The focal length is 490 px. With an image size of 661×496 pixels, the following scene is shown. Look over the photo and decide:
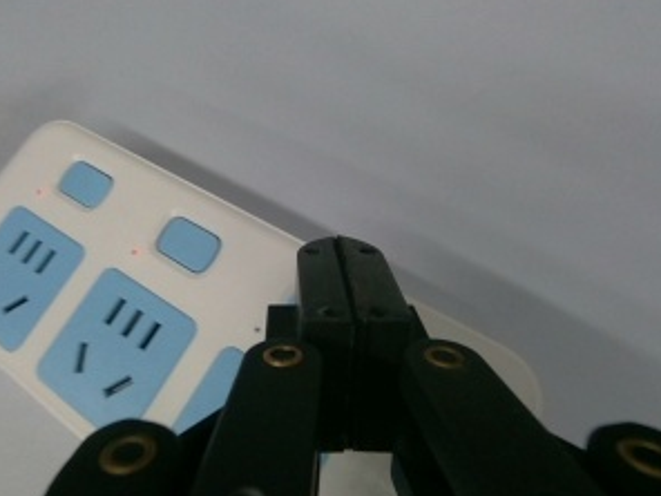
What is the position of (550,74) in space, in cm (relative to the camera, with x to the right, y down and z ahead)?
(7.0, -5.6, 16.2)

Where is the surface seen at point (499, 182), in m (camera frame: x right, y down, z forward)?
(0.051, -0.020, 0.152)

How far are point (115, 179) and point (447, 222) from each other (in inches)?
3.94

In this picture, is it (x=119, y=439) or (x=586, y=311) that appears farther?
(x=586, y=311)

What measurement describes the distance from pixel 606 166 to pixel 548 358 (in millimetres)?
60

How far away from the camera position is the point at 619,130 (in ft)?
0.501

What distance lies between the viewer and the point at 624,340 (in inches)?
5.29

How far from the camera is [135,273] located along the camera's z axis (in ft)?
0.413

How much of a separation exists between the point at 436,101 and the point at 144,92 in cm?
11.1

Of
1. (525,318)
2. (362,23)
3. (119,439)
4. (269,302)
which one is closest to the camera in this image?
(119,439)

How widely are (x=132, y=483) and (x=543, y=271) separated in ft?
0.405

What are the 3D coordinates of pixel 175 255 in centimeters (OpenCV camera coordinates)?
(-4.1, 0.2, 12.6)

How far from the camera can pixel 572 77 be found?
16.1cm

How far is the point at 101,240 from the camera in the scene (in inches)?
5.15

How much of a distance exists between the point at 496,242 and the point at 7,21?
0.235 metres

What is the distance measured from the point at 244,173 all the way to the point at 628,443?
0.435ft

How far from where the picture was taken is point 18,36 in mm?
206

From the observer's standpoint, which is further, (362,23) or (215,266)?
(362,23)

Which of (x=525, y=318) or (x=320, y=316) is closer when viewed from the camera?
(x=320, y=316)

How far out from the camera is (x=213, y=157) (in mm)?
169

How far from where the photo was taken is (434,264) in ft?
0.481

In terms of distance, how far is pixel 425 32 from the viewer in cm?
17.4

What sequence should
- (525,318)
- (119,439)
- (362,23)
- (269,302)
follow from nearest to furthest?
(119,439)
(269,302)
(525,318)
(362,23)
